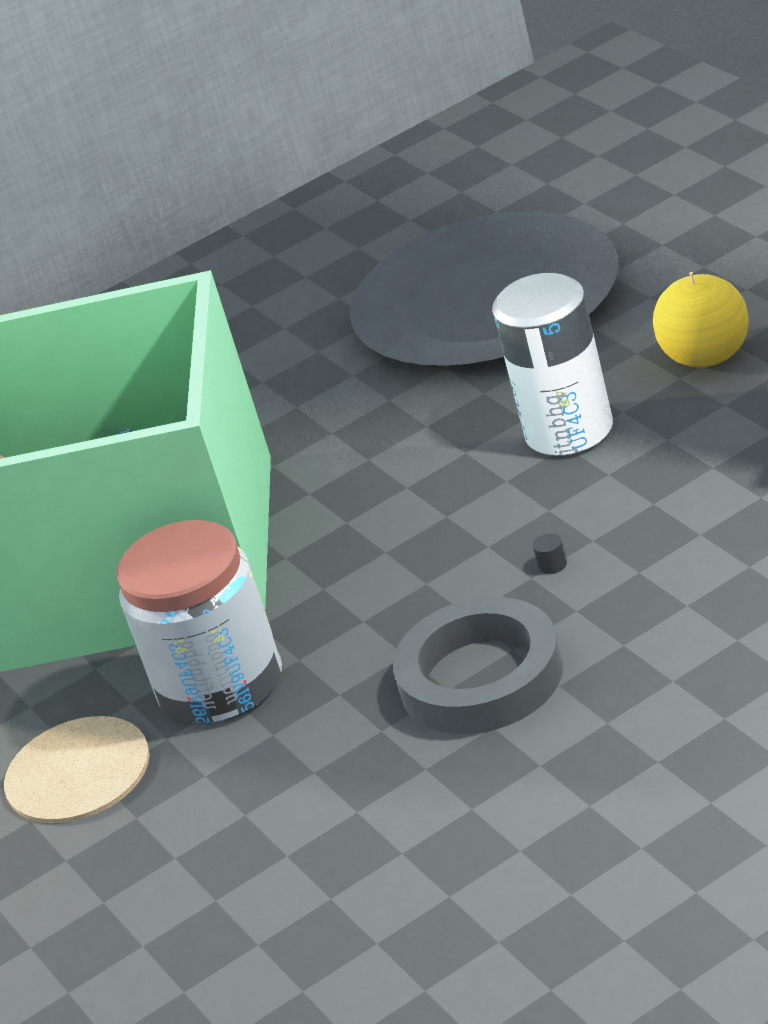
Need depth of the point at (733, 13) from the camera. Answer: 4.53m
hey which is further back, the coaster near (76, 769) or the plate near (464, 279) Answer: the plate
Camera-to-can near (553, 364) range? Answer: 1.94m
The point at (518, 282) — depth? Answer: 1.97m
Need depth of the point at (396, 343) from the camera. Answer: 2.15m
